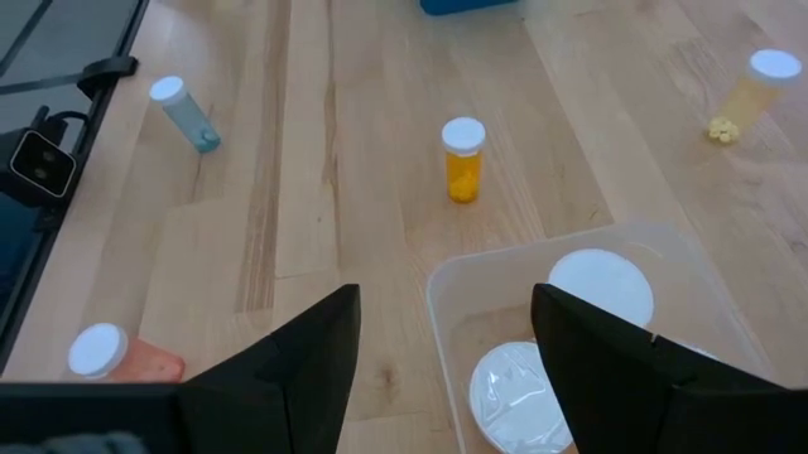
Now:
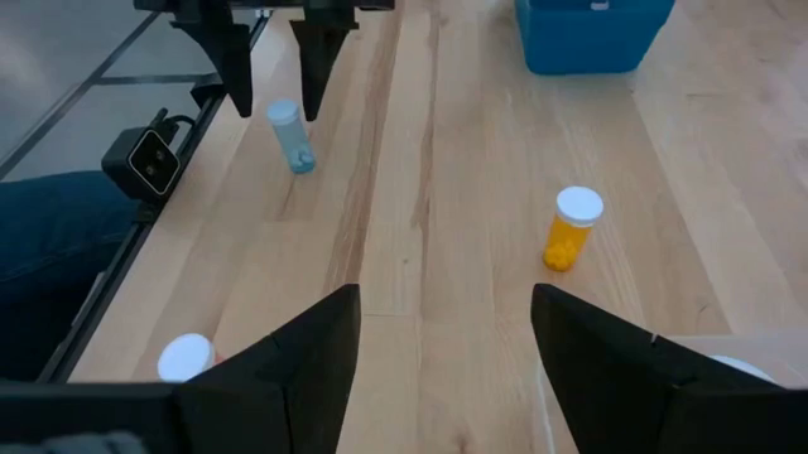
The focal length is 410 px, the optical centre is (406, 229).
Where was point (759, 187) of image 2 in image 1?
[640, 93]
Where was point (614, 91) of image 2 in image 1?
[506, 20]
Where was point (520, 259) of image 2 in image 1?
[428, 197]
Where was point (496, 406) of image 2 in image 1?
[415, 335]
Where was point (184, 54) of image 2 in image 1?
[88, 48]
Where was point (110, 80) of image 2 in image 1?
[8, 88]
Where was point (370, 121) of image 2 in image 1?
[271, 87]
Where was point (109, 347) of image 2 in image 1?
[31, 357]
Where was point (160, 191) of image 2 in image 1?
[58, 193]
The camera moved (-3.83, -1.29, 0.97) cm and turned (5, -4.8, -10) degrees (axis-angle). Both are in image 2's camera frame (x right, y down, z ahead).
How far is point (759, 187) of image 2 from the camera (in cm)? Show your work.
Match in image 1: (640, 93)
Lens distortion: small
With the camera's turn undone = (640, 93) rotated by (-5, 4.8, 10) degrees = (700, 172)
Shift in x = 700 - 759 = -59 px
Pixels from centre = 700 - 406 = 294 px
Depth = (focal length × move right - pixels from centre × move ahead) / shift = (410 × (-3.83) - 294 × 0.97) / (-59) = (-1570.3 - 285.18) / (-59) = -1855.48 / (-59) = 31.4 cm
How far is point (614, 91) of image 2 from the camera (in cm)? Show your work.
Match in image 1: (506, 20)
Lens distortion: small
With the camera's turn undone = (506, 20) rotated by (-5, 4.8, 10) degrees = (570, 81)
Shift in x = 570 - 614 = -44 px
Pixels from centre = 570 - 406 = 164 px
Depth = (focal length × move right - pixels from centre × move ahead) / shift = (410 × (-3.83) - 164 × 0.97) / (-44) = (-1570.3 - 159.08) / (-44) = -1729.38 / (-44) = 39.3 cm
